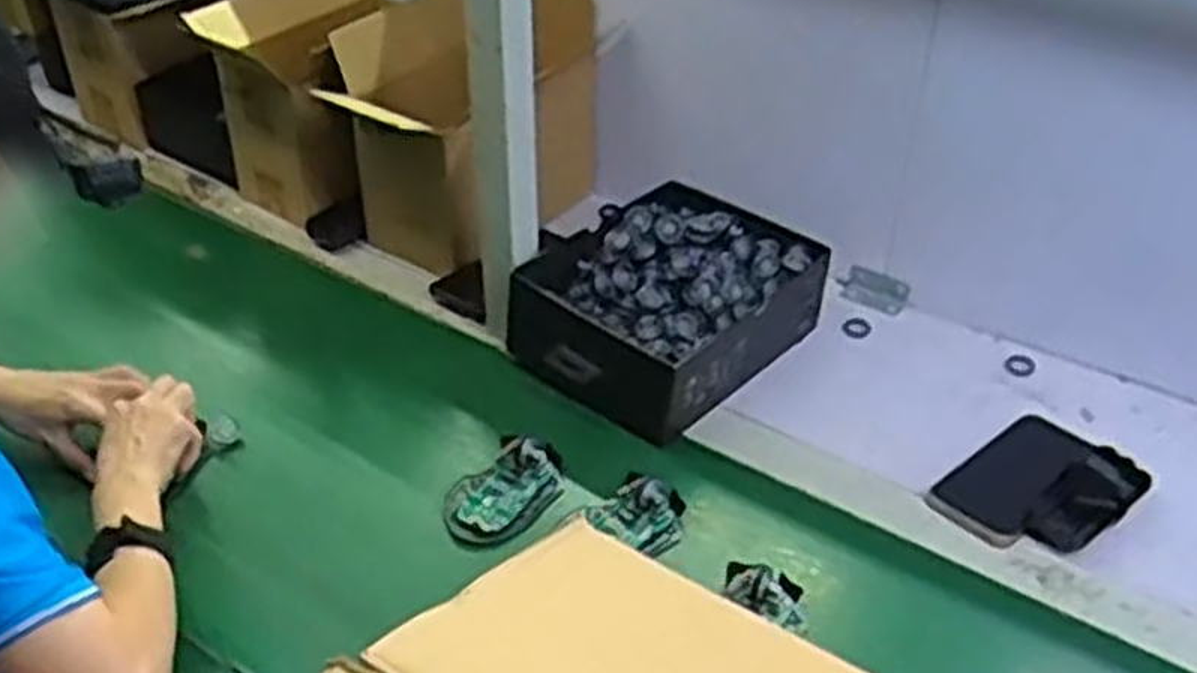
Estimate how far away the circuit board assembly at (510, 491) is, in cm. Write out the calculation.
Opposite edges: (453, 539), (554, 450)
Physical size ≈ 11.0 cm
Size in pixels = √((554 - 453)² + (539 - 450)²) = 135 px
Focal length ≈ 1190 px
Depth = focal length × physical size / size in pixels = 1190 × 11.0 / 135 = 97.0 cm
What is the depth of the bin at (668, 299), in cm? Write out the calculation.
Opposite edges: (554, 389), (770, 221)
Physical size ≈ 24.6 cm
Size in pixels = √((770 - 554)² + (389 - 221)²) = 274 px
Depth = focal length × physical size / size in pixels = 1190 × 24.6 / 274 = 106.8 cm
